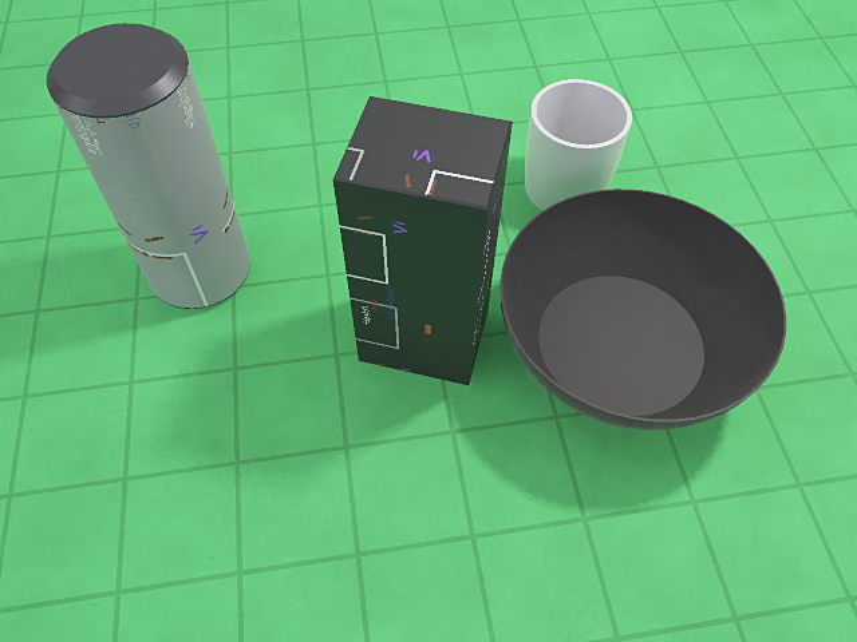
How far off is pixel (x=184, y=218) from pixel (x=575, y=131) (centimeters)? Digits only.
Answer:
22.2
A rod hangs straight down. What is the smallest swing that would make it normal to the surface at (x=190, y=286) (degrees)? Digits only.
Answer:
90
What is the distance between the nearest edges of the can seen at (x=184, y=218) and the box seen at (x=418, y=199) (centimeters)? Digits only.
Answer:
7.0
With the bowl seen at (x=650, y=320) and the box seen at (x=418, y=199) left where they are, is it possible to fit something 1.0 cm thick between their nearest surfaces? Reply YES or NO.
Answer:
NO
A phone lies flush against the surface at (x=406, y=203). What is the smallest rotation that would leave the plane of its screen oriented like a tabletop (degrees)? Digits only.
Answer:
90
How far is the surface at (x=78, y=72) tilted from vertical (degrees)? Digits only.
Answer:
90
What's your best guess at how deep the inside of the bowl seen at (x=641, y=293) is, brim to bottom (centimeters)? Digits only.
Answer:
4.1
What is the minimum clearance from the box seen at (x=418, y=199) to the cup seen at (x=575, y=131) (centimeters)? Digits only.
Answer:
7.3
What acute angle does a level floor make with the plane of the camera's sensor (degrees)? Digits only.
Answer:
33
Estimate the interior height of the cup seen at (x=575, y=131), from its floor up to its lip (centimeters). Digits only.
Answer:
5.0
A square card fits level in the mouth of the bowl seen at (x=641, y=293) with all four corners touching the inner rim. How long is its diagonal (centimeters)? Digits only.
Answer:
12.3
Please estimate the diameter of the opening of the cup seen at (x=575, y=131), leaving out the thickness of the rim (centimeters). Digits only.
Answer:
4.7
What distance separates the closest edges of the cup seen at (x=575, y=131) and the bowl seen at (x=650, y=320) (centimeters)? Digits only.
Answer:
2.2
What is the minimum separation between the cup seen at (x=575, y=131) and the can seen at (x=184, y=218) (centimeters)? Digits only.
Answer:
15.5
